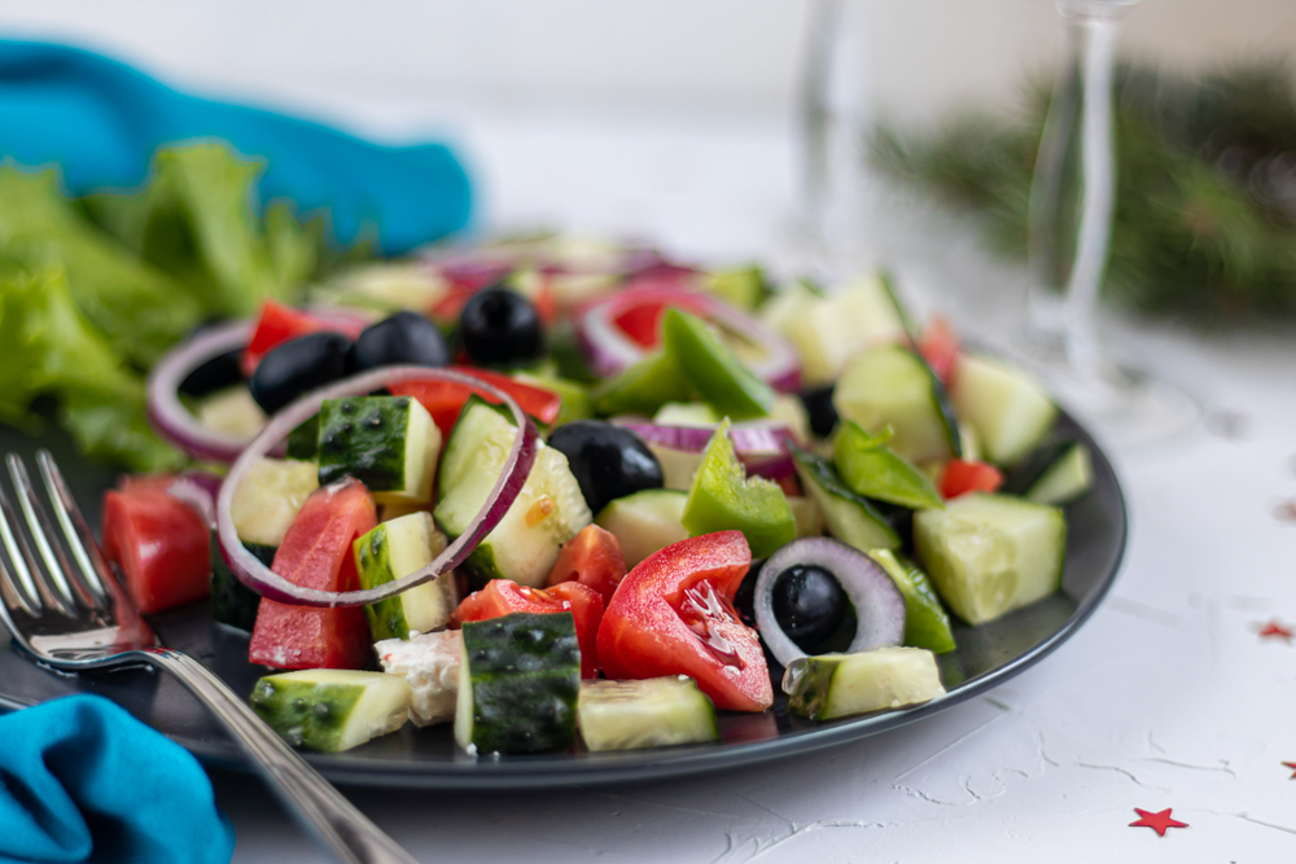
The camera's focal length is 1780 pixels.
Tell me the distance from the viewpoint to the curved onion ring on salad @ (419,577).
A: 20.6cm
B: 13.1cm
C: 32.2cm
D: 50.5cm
C: 32.2cm
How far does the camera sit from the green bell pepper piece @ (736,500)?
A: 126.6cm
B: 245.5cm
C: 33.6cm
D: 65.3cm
C: 33.6cm
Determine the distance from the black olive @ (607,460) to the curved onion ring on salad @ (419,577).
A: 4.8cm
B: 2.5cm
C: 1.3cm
A: 4.8cm
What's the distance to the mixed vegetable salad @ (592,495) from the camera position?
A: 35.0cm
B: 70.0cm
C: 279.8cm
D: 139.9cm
A: 35.0cm
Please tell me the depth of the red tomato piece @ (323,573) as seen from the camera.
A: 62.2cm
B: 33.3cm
B: 33.3cm
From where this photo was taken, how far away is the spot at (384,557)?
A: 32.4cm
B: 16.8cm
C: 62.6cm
A: 32.4cm
